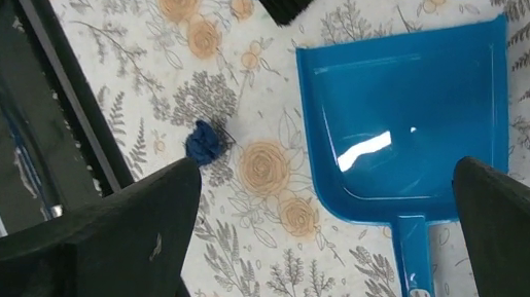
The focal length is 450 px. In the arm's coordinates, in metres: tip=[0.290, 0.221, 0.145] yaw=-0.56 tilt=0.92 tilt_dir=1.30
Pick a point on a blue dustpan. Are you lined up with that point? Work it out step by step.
Blue dustpan: pixel (404, 93)
Where the gripper would land if lowered straight down: (405, 141)
Offset right in the picture ≈ -0.001 m
Offset up in the picture ≈ 0.029 m
Picture right, in the arm's axes = (cos(yaw), sin(yaw)) = (cos(-0.56), sin(-0.56)) = (0.847, -0.531)
Picture up, in the arm's axes = (-sin(yaw), cos(yaw)) = (0.531, 0.847)
Move = offset right · picture right + offset up · picture up = -0.001 · (0.847, -0.531) + 0.029 · (0.531, 0.847) = (0.015, 0.025) m
New position = tip + move = (0.290, 0.221) + (0.015, 0.025) = (0.305, 0.246) m
Length of the move = √(0.015² + 0.025²) = 0.029 m
Lined up (within 0.02 m)? 0.029 ≥ 0.02, so no
